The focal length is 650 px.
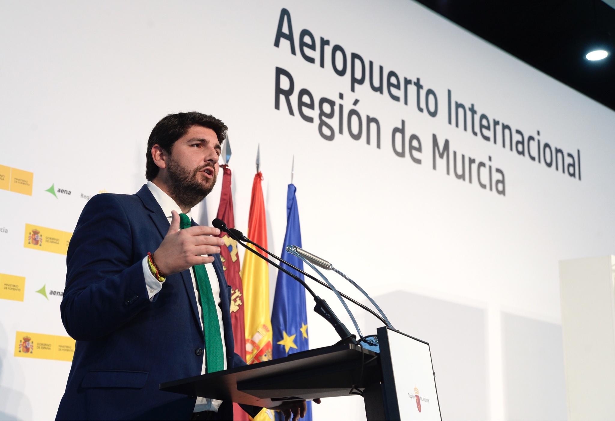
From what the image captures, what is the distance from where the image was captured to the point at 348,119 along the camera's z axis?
4.77m

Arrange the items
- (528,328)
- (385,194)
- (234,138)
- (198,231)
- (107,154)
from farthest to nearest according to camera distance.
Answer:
(528,328) → (385,194) → (234,138) → (107,154) → (198,231)

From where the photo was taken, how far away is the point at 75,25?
3.44 m

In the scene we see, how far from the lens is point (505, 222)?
19.3ft

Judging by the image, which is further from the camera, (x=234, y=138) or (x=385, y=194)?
(x=385, y=194)

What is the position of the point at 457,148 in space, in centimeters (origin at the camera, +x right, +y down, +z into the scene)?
(128, -53, 560)

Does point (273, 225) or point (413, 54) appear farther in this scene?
point (413, 54)

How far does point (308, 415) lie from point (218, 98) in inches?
77.6

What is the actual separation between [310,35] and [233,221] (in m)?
1.65

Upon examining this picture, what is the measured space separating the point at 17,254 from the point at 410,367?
2.05m

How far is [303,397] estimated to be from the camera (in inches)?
74.0

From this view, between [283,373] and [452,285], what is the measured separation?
3784mm

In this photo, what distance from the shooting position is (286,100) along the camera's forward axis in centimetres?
441

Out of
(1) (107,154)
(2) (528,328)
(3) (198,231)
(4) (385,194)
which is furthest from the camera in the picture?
(2) (528,328)

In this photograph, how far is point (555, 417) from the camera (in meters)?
5.75

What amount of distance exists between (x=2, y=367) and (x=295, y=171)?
7.12 ft

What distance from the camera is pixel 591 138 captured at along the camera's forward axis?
7188mm

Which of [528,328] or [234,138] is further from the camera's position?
[528,328]

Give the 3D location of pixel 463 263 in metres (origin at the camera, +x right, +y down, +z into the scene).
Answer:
(1.28, 0.44, 5.39)

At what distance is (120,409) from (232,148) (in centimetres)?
243

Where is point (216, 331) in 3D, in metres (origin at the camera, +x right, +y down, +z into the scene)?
(-0.28, 0.38, 2.05)

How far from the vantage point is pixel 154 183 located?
2.46 metres

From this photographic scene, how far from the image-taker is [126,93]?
11.8 ft
